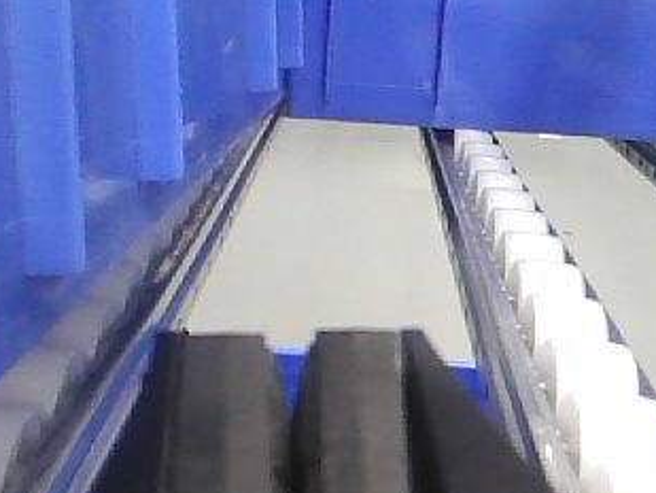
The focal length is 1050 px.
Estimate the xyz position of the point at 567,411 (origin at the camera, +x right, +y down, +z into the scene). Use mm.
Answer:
(68, 46, 314)

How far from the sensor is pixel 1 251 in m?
0.22

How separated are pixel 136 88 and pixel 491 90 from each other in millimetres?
382

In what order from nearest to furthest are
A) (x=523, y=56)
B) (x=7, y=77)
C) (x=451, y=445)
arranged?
(x=451, y=445) → (x=7, y=77) → (x=523, y=56)

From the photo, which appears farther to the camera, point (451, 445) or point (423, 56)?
point (423, 56)

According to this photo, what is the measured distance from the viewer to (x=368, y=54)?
0.63 metres

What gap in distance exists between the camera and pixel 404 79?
0.63m

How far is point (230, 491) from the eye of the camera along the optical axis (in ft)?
0.28

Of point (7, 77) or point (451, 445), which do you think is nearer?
point (451, 445)

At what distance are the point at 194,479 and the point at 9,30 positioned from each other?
144 millimetres

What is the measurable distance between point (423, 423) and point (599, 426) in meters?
0.22

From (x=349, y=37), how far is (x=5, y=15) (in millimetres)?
434

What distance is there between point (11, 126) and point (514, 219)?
30.8 centimetres

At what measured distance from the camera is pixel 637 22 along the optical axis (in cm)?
60.2

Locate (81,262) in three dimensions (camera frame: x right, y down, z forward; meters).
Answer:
(-0.055, 0.004, 0.233)

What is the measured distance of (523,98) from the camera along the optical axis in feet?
2.06

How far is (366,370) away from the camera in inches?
3.96

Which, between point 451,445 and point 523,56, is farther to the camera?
point 523,56

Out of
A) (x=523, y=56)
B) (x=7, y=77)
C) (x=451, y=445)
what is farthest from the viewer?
(x=523, y=56)

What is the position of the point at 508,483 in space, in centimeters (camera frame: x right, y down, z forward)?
(1.4, 1.8, 8.6)

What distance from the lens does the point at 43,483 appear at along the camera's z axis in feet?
0.91

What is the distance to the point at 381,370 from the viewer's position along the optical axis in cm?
10.1
